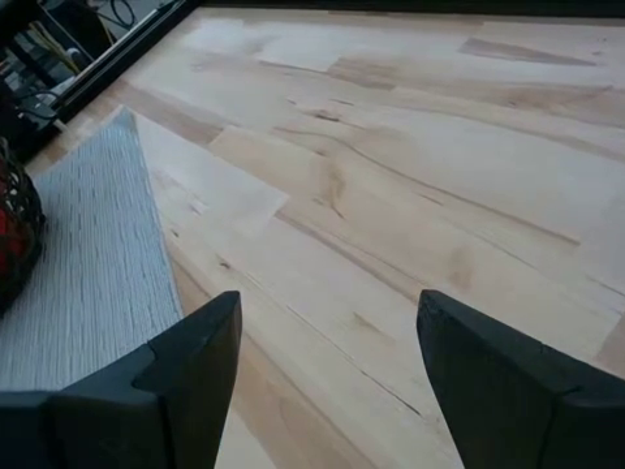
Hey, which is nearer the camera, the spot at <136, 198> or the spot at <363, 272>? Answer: the spot at <363, 272>
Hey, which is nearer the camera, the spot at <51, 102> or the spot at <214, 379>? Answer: the spot at <214, 379>
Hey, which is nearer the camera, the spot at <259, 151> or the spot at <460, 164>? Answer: the spot at <460, 164>
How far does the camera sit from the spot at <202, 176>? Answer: ~39.6 centimetres
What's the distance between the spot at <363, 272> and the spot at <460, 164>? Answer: ~9.5 centimetres
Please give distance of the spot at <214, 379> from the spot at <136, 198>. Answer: ~38.0 centimetres
